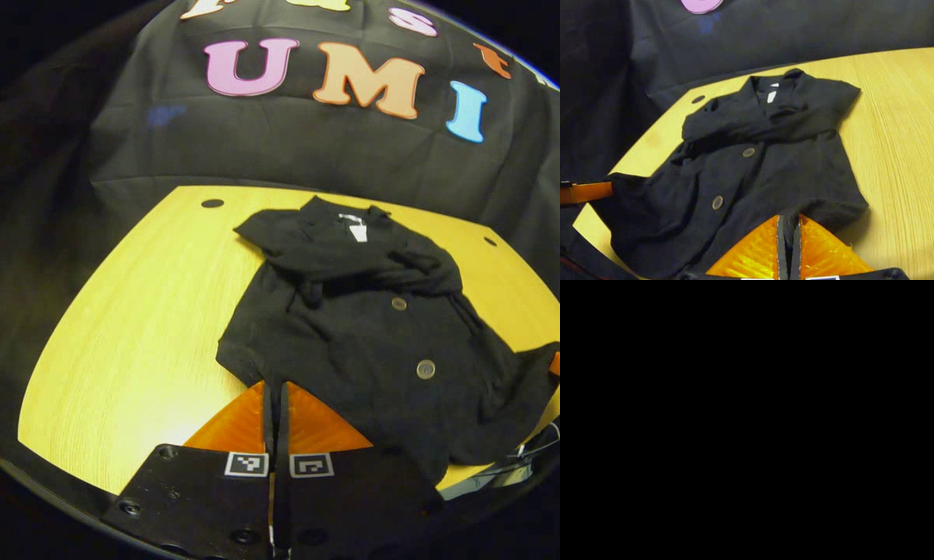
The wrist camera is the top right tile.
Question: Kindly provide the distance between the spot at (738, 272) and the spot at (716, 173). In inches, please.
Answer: They're about 11.3 inches apart.

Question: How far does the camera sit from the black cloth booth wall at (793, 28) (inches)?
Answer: The black cloth booth wall at (793, 28) sits about 29.0 inches away.

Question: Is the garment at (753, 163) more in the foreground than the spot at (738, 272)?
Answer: No.

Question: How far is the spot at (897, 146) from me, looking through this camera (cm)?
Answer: Roughly 26.6 centimetres from the viewpoint.

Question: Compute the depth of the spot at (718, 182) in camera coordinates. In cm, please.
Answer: It's roughly 34.6 centimetres from the lens.

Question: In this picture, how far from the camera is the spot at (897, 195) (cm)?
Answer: The spot at (897, 195) sits about 21.0 centimetres away.

